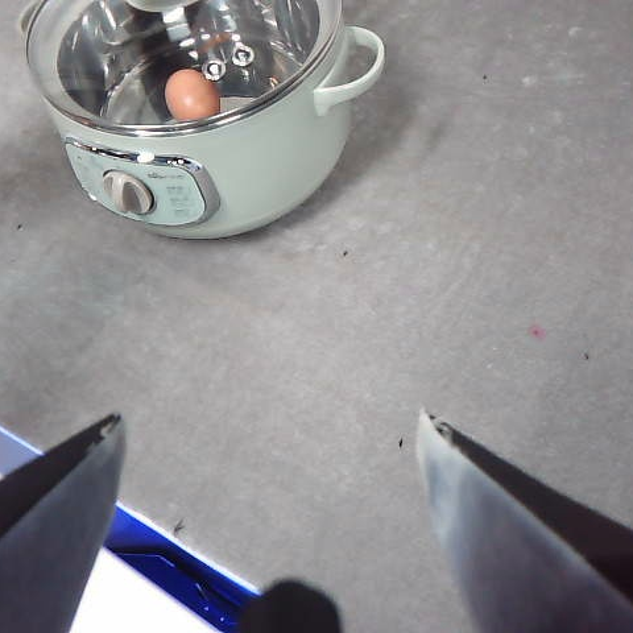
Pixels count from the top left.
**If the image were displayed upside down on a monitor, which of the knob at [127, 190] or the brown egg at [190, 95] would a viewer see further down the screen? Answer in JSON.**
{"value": "the brown egg"}

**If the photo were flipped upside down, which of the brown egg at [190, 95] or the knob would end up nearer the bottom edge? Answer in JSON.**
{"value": "the brown egg"}

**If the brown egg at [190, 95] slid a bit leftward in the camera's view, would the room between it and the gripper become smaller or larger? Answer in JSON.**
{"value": "larger"}

